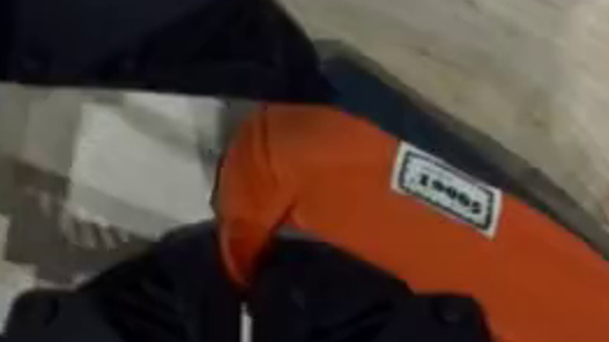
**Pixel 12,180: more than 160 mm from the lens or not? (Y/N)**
Y.

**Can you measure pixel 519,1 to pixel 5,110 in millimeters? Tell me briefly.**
It comes to 186 mm.

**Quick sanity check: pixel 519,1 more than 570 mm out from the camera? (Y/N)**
N.

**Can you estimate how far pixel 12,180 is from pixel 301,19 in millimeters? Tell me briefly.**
Just about 126 mm.

